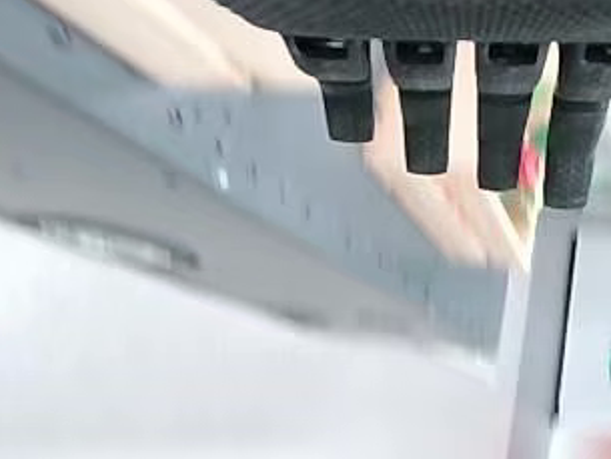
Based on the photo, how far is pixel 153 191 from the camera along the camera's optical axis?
1.539 ft

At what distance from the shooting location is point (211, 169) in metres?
0.448

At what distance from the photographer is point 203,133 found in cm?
43.9

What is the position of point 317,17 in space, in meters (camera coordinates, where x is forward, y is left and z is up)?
(0.071, -0.002, 0.025)

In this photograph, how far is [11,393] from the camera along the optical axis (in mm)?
812

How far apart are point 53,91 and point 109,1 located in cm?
6.5

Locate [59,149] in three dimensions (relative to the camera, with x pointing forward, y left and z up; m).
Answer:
(0.427, 0.148, 0.050)

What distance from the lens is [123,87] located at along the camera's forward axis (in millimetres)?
378

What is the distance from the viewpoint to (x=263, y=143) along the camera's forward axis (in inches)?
19.45

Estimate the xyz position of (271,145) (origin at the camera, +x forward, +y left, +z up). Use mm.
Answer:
(502, 25, 67)

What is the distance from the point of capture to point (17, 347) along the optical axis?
811 mm

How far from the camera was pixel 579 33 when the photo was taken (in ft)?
0.211

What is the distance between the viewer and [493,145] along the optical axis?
13.9 cm
